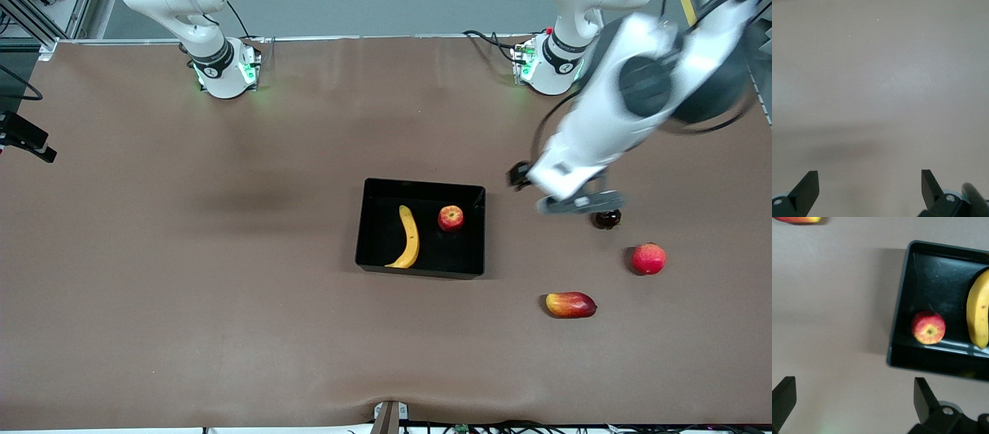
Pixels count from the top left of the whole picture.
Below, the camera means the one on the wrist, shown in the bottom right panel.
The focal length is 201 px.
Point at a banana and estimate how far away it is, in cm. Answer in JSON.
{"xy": [981, 302], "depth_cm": 40.9}
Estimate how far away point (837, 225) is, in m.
0.431
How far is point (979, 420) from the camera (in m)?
0.099
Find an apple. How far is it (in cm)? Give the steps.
Location: (928, 327)
Edges: (910, 327), (945, 327)
Size in pixels = 945 - 910 = 35 px
Real size ~ 7.0 cm
Distance from the camera = focal length * real size / size in pixels = 201 * 7.0 / 35 = 40.2 cm
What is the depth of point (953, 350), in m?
0.489
